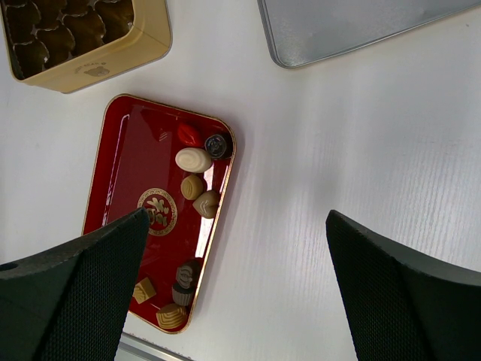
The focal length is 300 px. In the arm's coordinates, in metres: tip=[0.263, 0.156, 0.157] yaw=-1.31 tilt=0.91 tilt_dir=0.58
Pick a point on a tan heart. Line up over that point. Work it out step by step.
Tan heart: pixel (206, 204)
Spot straight below the gripper: (294, 195)
Gap right in the picture ≈ -0.087 m
Gap up in the picture ≈ -0.012 m
Picture right, in the arm's axes = (cos(yaw), sin(yaw)) = (cos(-1.31), sin(-1.31)) = (0.258, -0.966)
Picture up, in the arm's axes = (-sin(yaw), cos(yaw)) = (0.966, 0.258)
Move = gap right × picture right + gap up × picture up = -0.087 × (0.258, -0.966) + (-0.012) × (0.966, 0.258) = (-0.034, 0.081) m
Target = tip + move = (0.263, 0.156) + (-0.034, 0.081) = (0.229, 0.237) m
Distance to move = √((-0.034)² + 0.081²) = 0.088 m
Lined up before moving (within 0.02 m)? 0.088 ≥ 0.02, so no
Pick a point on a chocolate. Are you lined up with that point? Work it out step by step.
Chocolate: pixel (218, 144)
Spot straight below the gripper: (294, 195)
Gap right in the picture ≈ -0.071 m
Gap up in the picture ≈ 0.048 m
Picture right, in the arm's axes = (cos(yaw), sin(yaw)) = (cos(-1.31), sin(-1.31)) = (0.258, -0.966)
Picture up, in the arm's axes = (-sin(yaw), cos(yaw)) = (0.966, 0.258)
Move = gap right × picture right + gap up × picture up = -0.071 × (0.258, -0.966) + 0.048 × (0.966, 0.258) = (0.028, 0.081) m
Target = tip + move = (0.263, 0.156) + (0.028, 0.081) = (0.291, 0.237) m
Distance to move = √(0.028² + 0.081²) = 0.086 m
Lined up (within 0.02 m)? 0.086 ≥ 0.02, so no
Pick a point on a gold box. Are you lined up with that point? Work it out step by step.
Gold box: pixel (147, 40)
Spot straight below the gripper: (294, 195)
Gap right in the picture ≈ -0.136 m
Gap up in the picture ≈ 0.148 m
Picture right, in the arm's axes = (cos(yaw), sin(yaw)) = (cos(-1.31), sin(-1.31)) = (0.258, -0.966)
Picture up, in the arm's axes = (-sin(yaw), cos(yaw)) = (0.966, 0.258)
Move = gap right × picture right + gap up × picture up = -0.136 × (0.258, -0.966) + 0.148 × (0.966, 0.258) = (0.108, 0.170) m
Target = tip + move = (0.263, 0.156) + (0.108, 0.170) = (0.371, 0.326) m
Distance to move = √(0.108² + 0.170²) = 0.201 m
Lined up (within 0.02 m)? 0.201 ≥ 0.02, so no
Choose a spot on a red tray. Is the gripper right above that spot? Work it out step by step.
Red tray: pixel (136, 171)
Spot straight below the gripper: (294, 195)
Gap right in the picture ≈ -0.184 m
Gap up in the picture ≈ 0.021 m
Picture right, in the arm's axes = (cos(yaw), sin(yaw)) = (cos(-1.31), sin(-1.31)) = (0.258, -0.966)
Picture up, in the arm's axes = (-sin(yaw), cos(yaw)) = (0.966, 0.258)
Move = gap right × picture right + gap up × picture up = -0.184 × (0.258, -0.966) + 0.021 × (0.966, 0.258) = (-0.027, 0.183) m
Target = tip + move = (0.263, 0.156) + (-0.027, 0.183) = (0.236, 0.339) m
Distance to move = √((-0.027)² + 0.183²) = 0.185 m
Lined up (within 0.02 m)? 0.185 ≥ 0.02, so no
